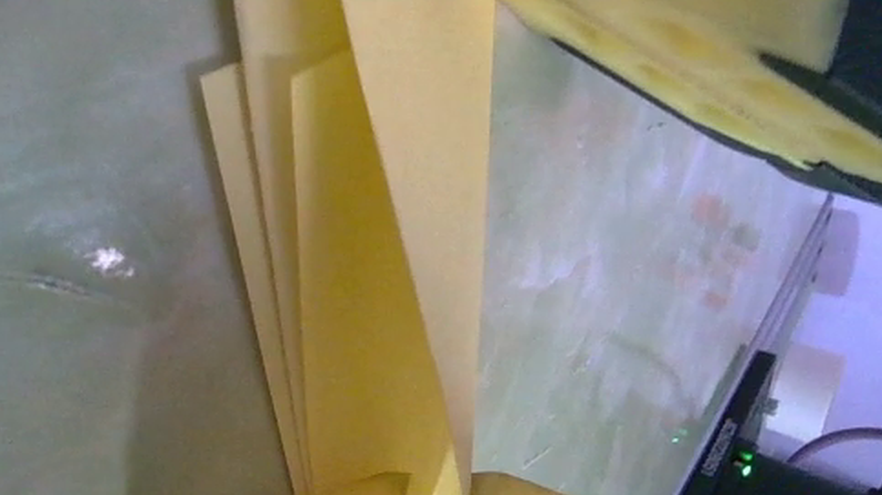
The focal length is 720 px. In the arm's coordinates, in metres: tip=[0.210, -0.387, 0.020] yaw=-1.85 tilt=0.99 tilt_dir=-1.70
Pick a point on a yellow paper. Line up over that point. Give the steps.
Yellow paper: at (377, 408)
Going straight down, the gripper lands at: (439, 463)
Offset right in the image ~ -0.009 m
Offset up in the image ~ 0.013 m
Image right, in the arm's axes = (cos(yaw), sin(yaw)) = (cos(-1.85), sin(-1.85)) = (-0.276, -0.961)
Image up, in the arm's axes = (-sin(yaw), cos(yaw)) = (0.961, -0.276)
Move = offset right * image right + offset up * image up = -0.009 * (-0.276, -0.961) + 0.013 * (0.961, -0.276) = (0.015, 0.005) m
New position = tip + move = (0.210, -0.387) + (0.015, 0.005) = (0.225, -0.382) m
Length of the move = sqrt(0.015**2 + 0.005**2) = 0.016 m
Lined up to begin with (within 0.02 m)? 0.016 < 0.02, so yes
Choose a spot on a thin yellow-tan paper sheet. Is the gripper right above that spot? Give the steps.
Thin yellow-tan paper sheet: at (221, 88)
Going straight down, the gripper lands at: (439, 463)
Offset right in the image ~ -0.024 m
Offset up in the image ~ 0.052 m
Image right, in the arm's axes = (cos(yaw), sin(yaw)) = (cos(-1.85), sin(-1.85)) = (-0.276, -0.961)
Image up, in the arm's axes = (-sin(yaw), cos(yaw)) = (0.961, -0.276)
Move = offset right * image right + offset up * image up = -0.024 * (-0.276, -0.961) + 0.052 * (0.961, -0.276) = (0.057, 0.009) m
New position = tip + move = (0.210, -0.387) + (0.057, 0.009) = (0.267, -0.378) m
Length of the move = sqrt(0.057**2 + 0.009**2) = 0.058 m
Lined up (within 0.02 m)? 0.058 >= 0.02, so no
